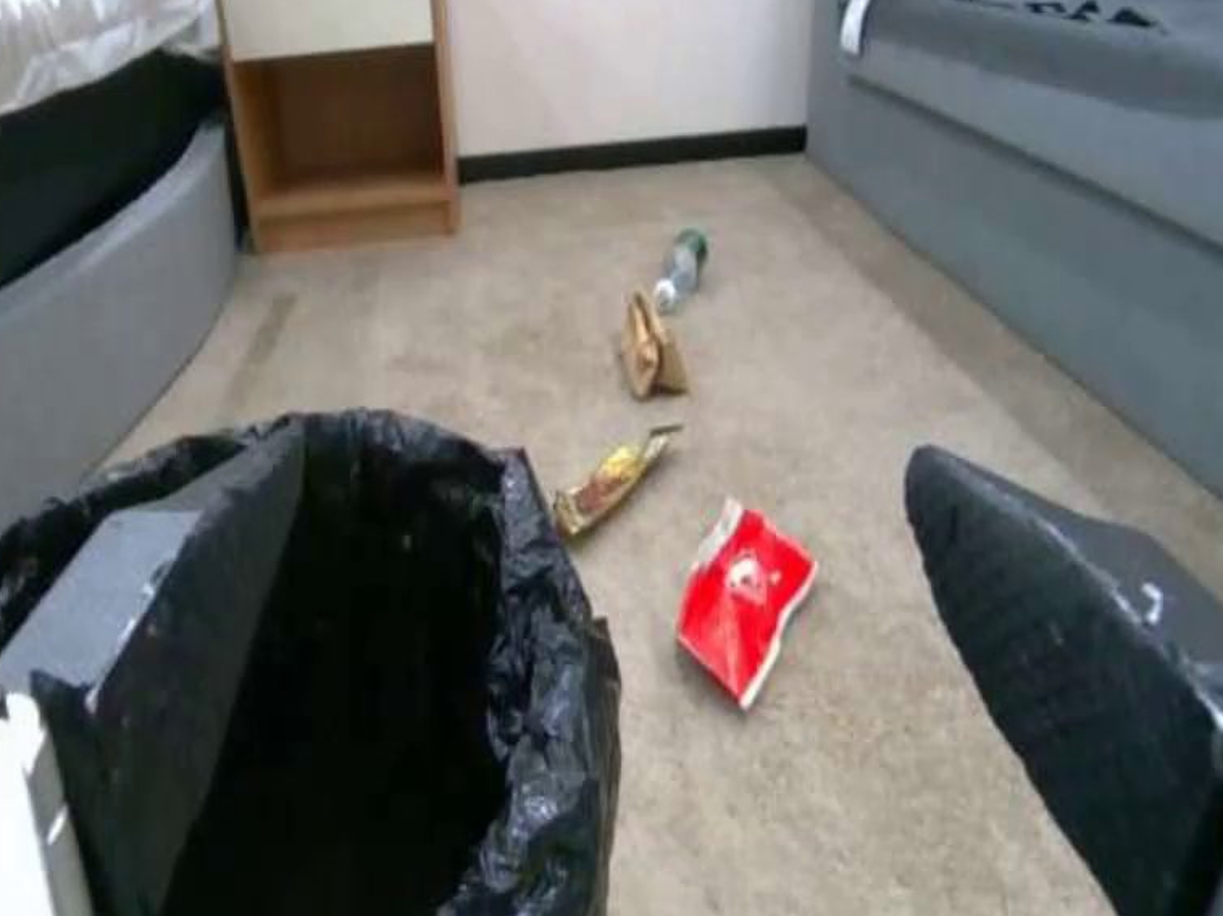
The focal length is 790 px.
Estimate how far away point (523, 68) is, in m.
1.76
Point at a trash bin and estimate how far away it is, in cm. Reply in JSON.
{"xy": [407, 815], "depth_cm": 40.6}
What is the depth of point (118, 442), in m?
1.01
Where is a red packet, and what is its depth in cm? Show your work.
Position in the image: (751, 578)
Endpoints: (689, 580), (785, 627)
Span in pixels = sqrt((785 - 689)^2 + (627 - 580)^2) = 107 px
Actual span: about 8.9 cm
Distance = focal length * actual span / span in pixels = 790 * 8.9 / 107 = 65.7 cm
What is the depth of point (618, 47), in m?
1.76
